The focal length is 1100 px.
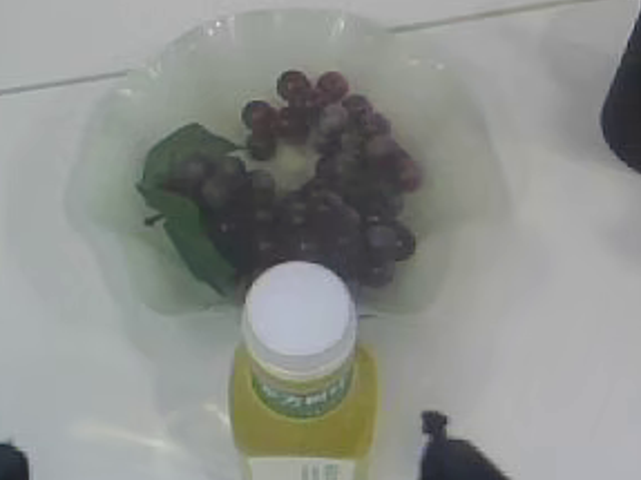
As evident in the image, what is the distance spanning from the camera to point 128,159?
616 mm

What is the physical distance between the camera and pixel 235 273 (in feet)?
1.864

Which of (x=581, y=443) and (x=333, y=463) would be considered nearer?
(x=333, y=463)

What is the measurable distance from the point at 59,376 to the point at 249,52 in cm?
22.3

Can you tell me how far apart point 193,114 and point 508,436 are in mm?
254

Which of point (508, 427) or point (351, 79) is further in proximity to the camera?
point (351, 79)

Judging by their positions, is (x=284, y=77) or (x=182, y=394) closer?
(x=182, y=394)

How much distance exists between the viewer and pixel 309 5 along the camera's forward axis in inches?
28.85

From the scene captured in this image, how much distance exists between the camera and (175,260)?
600 mm

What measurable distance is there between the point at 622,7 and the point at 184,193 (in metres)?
0.320

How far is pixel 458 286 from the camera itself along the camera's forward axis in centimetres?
62.4

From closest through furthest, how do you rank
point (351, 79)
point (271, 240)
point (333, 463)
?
point (333, 463), point (271, 240), point (351, 79)

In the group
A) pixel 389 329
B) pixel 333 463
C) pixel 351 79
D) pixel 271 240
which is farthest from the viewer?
pixel 351 79

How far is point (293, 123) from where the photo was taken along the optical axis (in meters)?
0.644

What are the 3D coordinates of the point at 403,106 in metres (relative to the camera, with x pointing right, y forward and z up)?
(0.047, 0.646, 0.078)

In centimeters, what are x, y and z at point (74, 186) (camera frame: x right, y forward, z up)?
(-15.0, 66.1, 3.3)

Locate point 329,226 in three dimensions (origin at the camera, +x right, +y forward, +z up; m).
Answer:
(0.004, 0.569, 0.007)

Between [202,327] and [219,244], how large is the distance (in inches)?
2.52

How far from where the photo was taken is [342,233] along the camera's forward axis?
0.569 meters

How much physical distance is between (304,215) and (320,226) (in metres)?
0.010

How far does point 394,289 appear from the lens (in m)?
0.582

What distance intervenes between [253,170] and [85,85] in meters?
0.158

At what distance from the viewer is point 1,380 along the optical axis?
59.7cm
